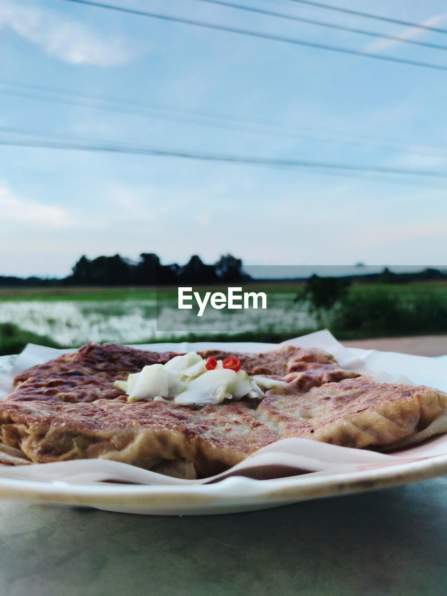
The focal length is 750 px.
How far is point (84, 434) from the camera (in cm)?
28.3
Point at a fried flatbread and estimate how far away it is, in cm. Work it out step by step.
Position in the image: (125, 360)
Endpoints: (15, 379), (351, 372)
Size in pixels = sqrt((351 - 15)**2 + (379 - 372)**2) = 336 px
Physical size ~ 17.0 cm
Depth = focal length * physical size / size in pixels = 750 * 17.0 / 336 = 37.9 cm
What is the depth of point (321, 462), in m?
0.259
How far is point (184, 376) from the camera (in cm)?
33.8
